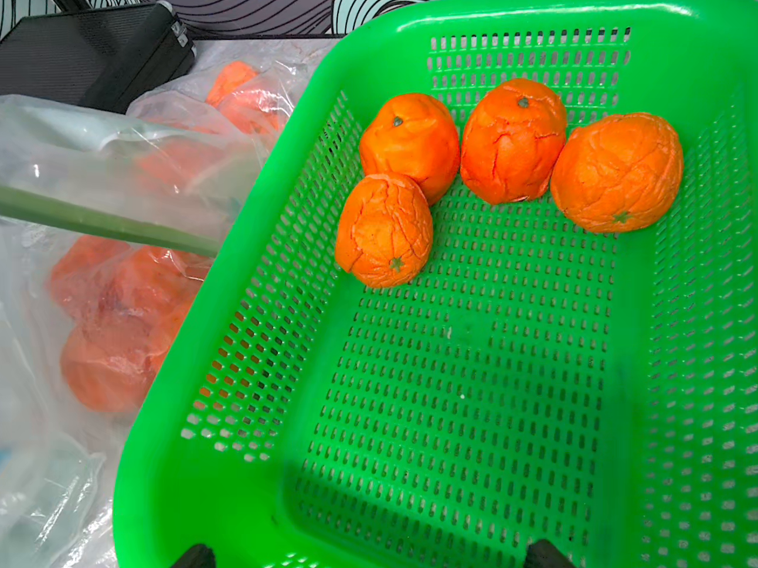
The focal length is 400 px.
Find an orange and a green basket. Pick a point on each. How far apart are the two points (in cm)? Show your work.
Orange: pixel (519, 118), depth ~ 25.8 cm
Green basket: pixel (593, 392), depth ~ 23.8 cm
Difference in the image plane ~ 16.8 cm
Depth difference = 25.8 - 23.8 = 2.0 cm
Straight-line distance = sqrt(difference in the image plane**2 + depth difference**2) = sqrt(16.8**2 + 2.0**2) = 16.9 cm
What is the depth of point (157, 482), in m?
0.19
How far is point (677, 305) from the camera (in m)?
0.22
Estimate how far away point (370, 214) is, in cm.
25.7
